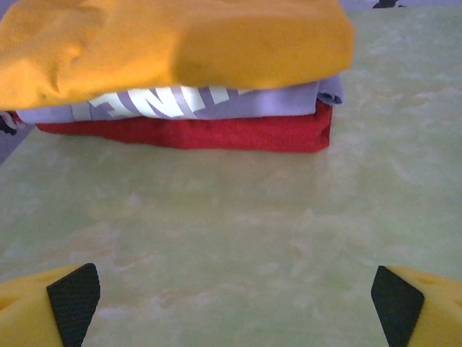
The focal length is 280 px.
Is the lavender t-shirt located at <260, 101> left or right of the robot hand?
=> right
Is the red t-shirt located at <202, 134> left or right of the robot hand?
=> left
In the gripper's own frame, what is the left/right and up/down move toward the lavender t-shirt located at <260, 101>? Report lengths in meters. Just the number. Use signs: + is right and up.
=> (0.01, 0.03)
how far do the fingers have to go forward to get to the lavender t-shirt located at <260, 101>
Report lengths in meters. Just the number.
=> 0.10
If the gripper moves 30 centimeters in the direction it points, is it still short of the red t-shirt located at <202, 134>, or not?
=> No
